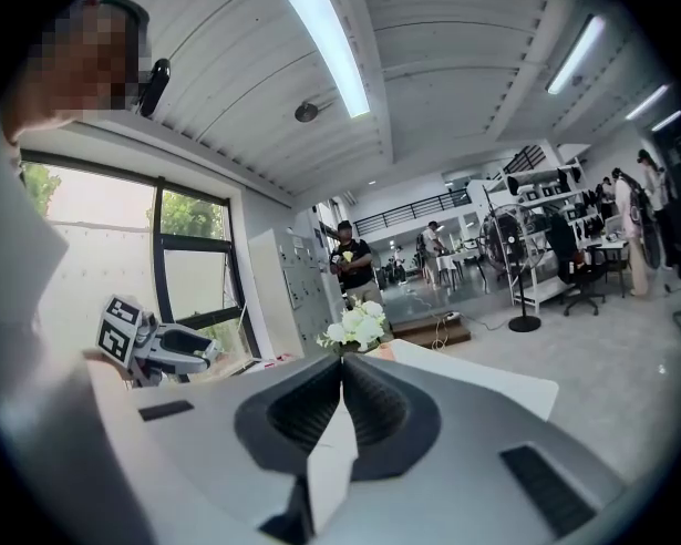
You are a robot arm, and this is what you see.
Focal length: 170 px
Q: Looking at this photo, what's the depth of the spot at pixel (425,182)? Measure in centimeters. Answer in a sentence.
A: I'd say 394 centimeters.
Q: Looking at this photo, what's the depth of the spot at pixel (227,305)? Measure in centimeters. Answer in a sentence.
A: I'd say 186 centimeters.
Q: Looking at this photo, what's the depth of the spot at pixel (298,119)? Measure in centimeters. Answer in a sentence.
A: I'd say 108 centimeters.
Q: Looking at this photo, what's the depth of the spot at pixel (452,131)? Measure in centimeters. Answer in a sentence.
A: I'd say 187 centimeters.
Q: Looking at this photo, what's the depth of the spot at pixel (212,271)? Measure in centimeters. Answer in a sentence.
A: I'd say 171 centimeters.
